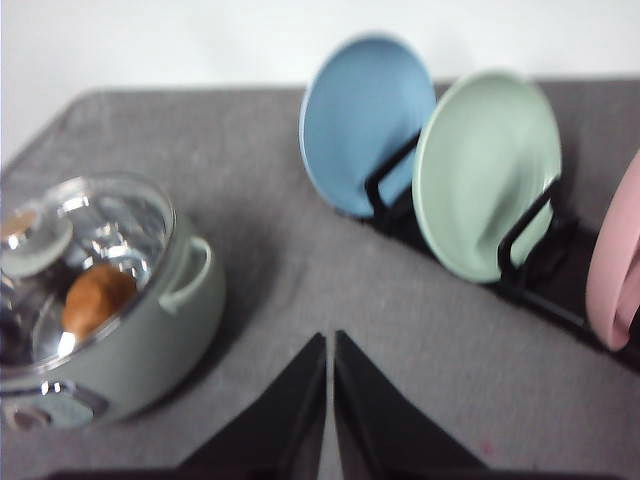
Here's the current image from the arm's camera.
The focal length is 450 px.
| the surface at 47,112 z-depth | 99.1 cm |
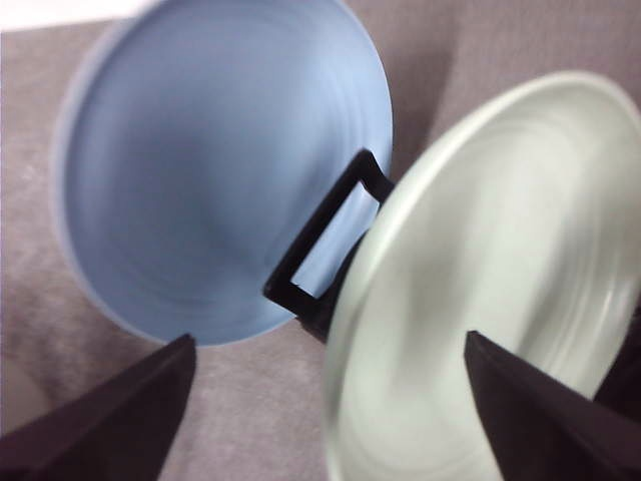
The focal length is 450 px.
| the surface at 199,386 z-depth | 32.9 cm |
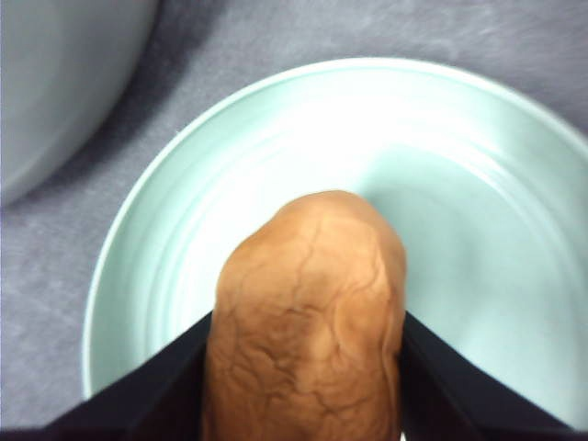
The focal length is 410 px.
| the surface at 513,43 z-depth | 16.9 cm |
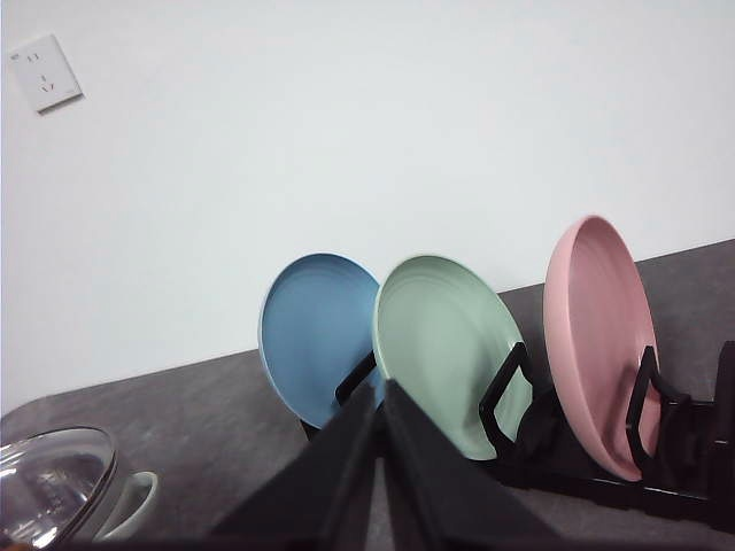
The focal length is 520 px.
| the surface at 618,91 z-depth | 67.8 cm |
